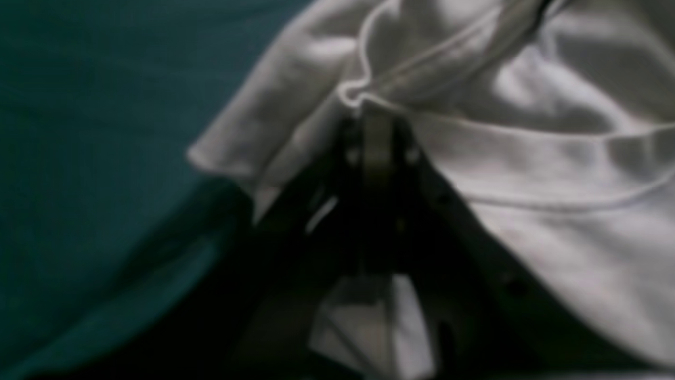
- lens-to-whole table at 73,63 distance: 0.13 metres
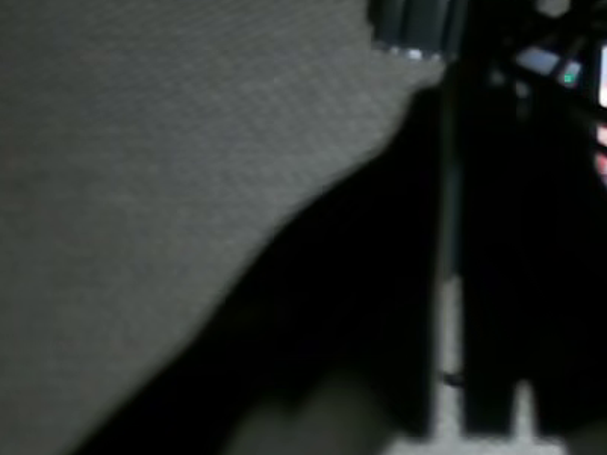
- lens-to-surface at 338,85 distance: 0.65 metres
